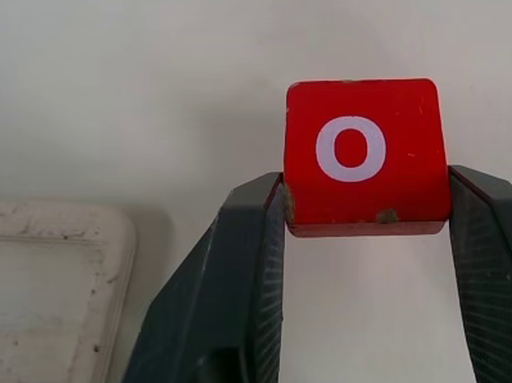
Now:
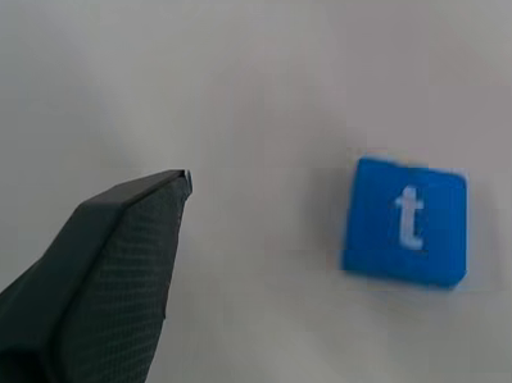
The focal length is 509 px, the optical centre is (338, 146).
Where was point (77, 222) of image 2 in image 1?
on the gripper
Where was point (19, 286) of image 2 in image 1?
on the gripper
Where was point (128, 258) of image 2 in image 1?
on the gripper
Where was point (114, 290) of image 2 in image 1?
on the gripper
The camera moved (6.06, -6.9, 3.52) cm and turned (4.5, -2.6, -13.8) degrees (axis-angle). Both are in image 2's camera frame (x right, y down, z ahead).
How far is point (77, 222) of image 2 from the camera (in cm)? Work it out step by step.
In image 1: it moves with the camera, so can't triangulate
Depth by eye ≈ 7.1 cm
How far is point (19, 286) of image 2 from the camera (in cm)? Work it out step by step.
In image 1: it moves with the camera, so can't triangulate
Depth by eye ≈ 6.1 cm
